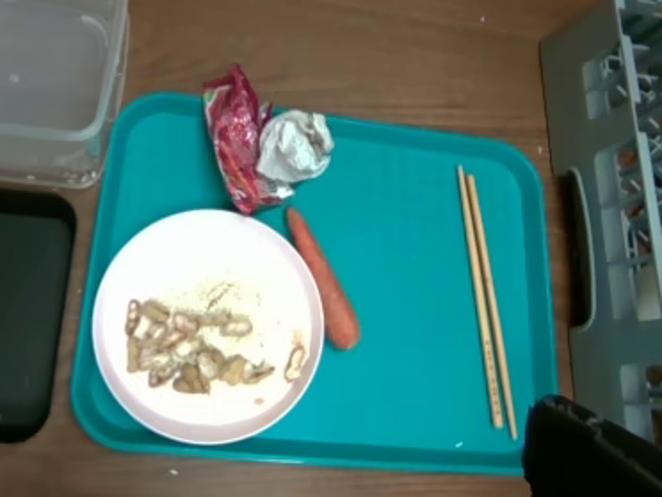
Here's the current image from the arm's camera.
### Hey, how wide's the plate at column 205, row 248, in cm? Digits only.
18.6

